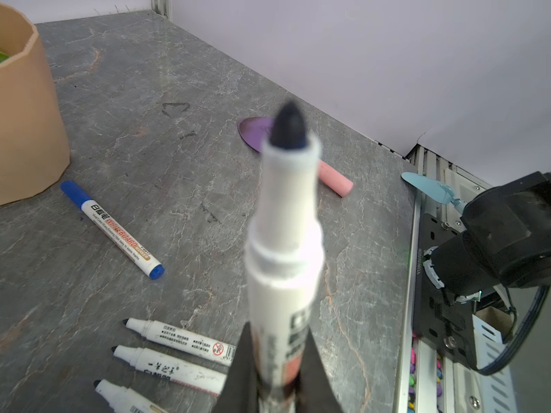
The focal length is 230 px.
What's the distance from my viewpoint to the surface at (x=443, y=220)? 0.405 m or so.
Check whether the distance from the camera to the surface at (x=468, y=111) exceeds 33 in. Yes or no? no
